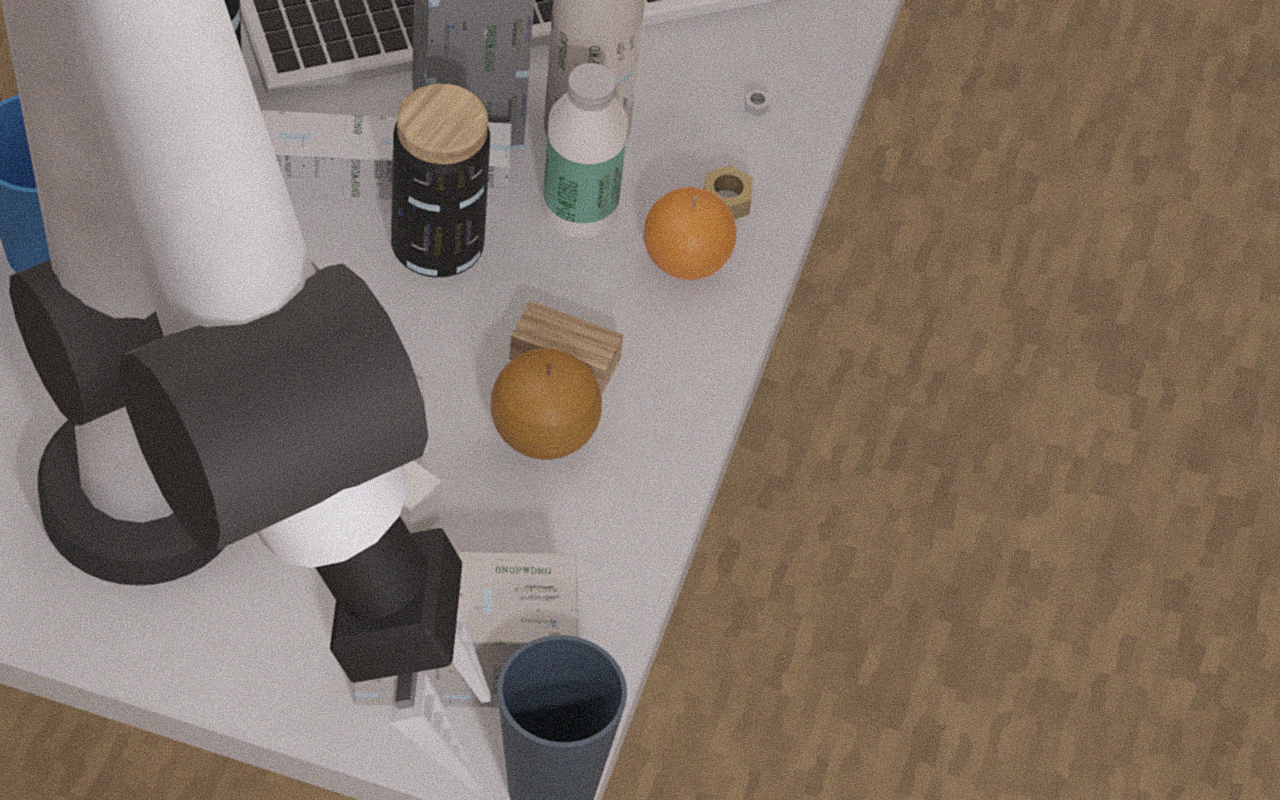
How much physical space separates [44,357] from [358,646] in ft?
1.486

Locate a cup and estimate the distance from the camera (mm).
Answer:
(560, 709), 2027 mm

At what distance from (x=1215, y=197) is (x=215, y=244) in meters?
2.018

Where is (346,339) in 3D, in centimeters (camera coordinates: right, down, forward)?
(-12.8, -2.6, 149.5)

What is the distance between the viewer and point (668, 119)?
236.1 centimetres

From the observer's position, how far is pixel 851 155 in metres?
3.372

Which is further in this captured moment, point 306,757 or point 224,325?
point 306,757

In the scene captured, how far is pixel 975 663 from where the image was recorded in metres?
3.040

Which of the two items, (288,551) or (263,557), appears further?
(263,557)

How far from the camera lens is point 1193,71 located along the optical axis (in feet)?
11.385

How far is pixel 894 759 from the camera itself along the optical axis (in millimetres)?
2977

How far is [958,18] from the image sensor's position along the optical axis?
3.489 meters

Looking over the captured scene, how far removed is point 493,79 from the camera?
2272mm

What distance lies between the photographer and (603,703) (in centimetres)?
199.8

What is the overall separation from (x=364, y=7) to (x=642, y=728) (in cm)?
84.1

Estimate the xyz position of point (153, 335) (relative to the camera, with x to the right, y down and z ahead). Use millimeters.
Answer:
(-276, -37, 1947)

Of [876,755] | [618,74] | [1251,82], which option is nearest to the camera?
[618,74]

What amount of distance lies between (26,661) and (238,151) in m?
0.641
